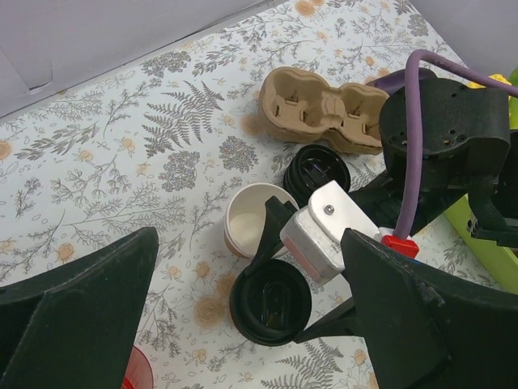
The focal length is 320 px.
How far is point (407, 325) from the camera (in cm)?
8.7
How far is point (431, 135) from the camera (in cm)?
18.5
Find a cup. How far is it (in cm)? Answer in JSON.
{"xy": [245, 215], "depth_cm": 38.9}
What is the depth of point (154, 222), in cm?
43.2
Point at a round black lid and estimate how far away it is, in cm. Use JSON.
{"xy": [270, 300], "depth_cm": 33.6}
